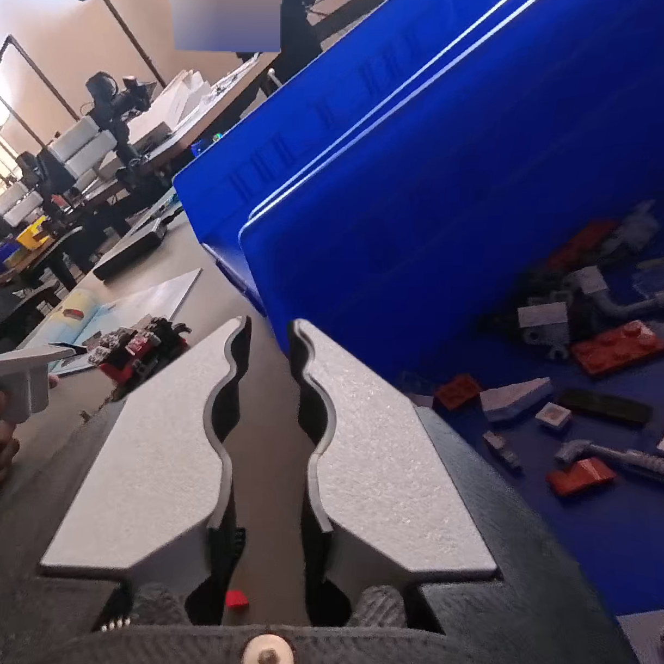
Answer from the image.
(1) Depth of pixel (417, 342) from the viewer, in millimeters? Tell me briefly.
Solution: About 214 mm from the camera.
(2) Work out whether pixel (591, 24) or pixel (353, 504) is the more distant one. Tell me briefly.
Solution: Pixel (591, 24) is the farther one.
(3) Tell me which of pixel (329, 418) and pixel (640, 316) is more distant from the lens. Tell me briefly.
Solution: That would be pixel (640, 316).
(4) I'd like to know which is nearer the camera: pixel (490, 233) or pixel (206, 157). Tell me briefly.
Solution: It looks like pixel (490, 233) is nearer.
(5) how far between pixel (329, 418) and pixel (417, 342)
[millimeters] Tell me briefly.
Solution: Best guess: 128 mm.
